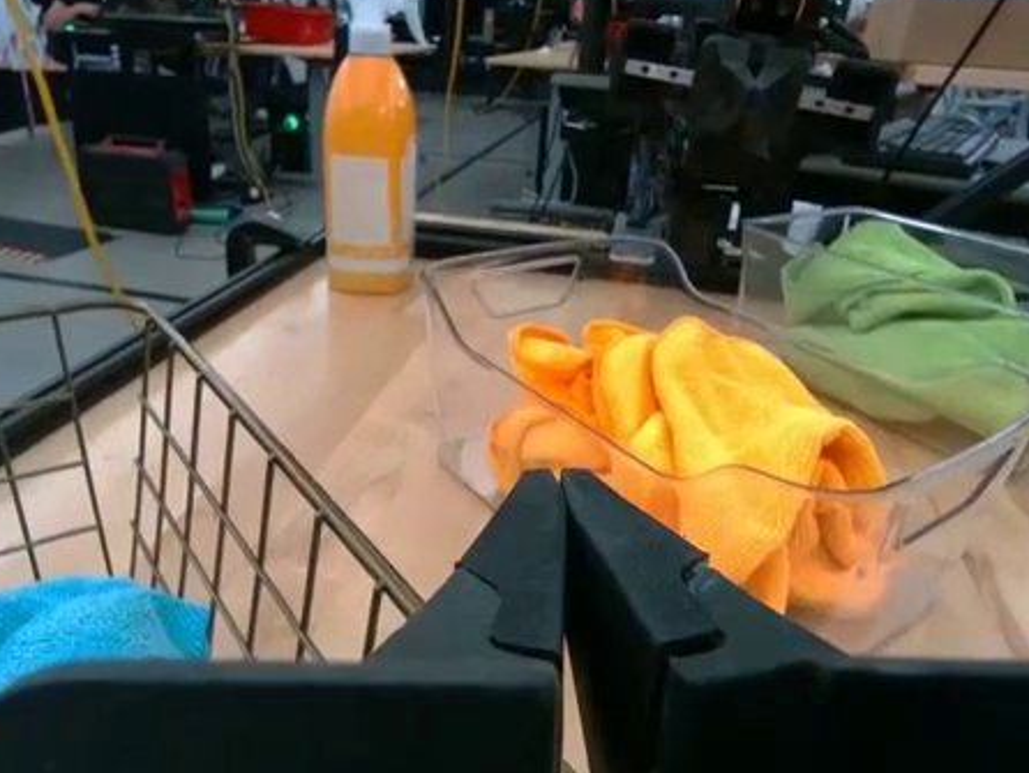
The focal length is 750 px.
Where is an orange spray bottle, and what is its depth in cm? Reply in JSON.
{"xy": [370, 153], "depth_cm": 61.3}
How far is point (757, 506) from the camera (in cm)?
28.3
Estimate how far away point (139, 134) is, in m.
4.260
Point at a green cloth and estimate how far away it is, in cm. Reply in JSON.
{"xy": [907, 314], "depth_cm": 49.6}
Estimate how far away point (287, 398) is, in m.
0.485
